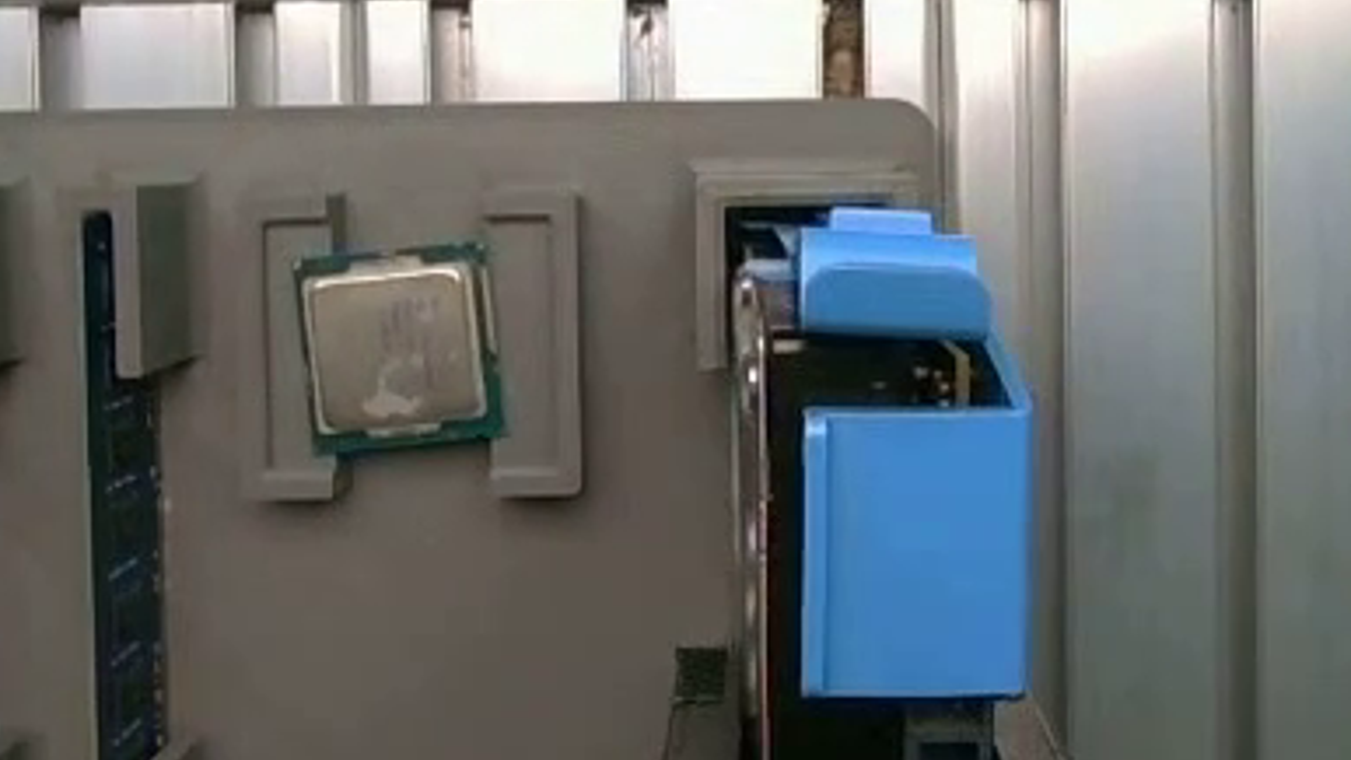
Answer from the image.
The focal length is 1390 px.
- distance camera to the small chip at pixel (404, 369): 26.1cm
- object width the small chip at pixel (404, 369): 3.4cm
